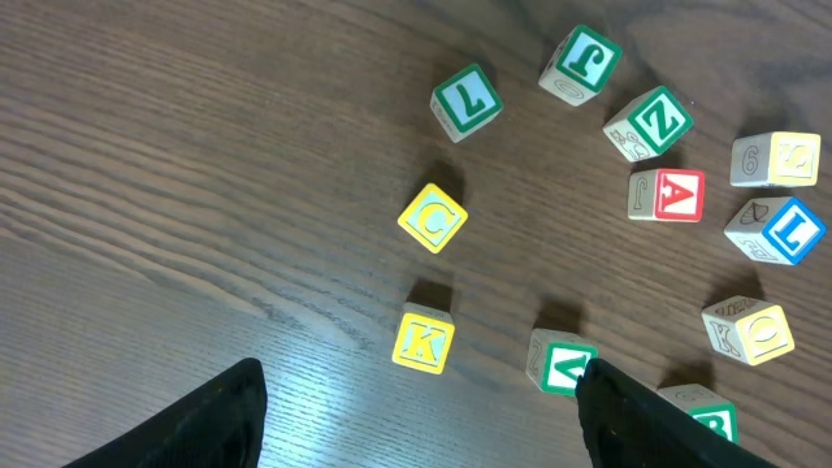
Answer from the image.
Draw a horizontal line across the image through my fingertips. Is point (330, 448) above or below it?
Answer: Below.
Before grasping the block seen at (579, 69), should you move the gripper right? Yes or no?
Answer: Yes.
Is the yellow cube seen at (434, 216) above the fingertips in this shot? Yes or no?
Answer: Yes.
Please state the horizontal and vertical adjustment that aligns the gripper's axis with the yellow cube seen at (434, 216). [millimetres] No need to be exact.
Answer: right 9; down 24
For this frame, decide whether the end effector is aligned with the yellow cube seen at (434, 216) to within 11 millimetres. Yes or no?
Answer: No.
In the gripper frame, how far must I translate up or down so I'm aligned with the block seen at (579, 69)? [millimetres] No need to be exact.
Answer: up 51
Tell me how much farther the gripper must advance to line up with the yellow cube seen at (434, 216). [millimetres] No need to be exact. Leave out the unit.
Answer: 148
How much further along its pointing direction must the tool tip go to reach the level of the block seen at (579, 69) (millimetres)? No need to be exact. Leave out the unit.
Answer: 186
